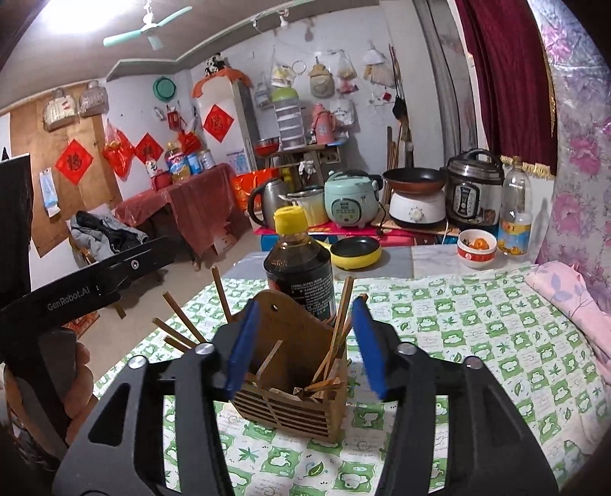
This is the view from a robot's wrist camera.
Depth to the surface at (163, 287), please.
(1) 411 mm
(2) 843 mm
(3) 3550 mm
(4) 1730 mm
(4) 1730 mm

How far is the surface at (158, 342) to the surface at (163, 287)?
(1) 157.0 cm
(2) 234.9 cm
(1) 157.0 cm

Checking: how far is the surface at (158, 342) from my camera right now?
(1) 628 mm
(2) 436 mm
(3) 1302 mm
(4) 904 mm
(2) 436 mm

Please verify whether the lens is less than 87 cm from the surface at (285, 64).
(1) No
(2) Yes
(1) No

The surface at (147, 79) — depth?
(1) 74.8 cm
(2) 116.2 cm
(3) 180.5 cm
(3) 180.5 cm

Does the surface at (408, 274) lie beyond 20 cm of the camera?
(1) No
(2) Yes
(2) Yes

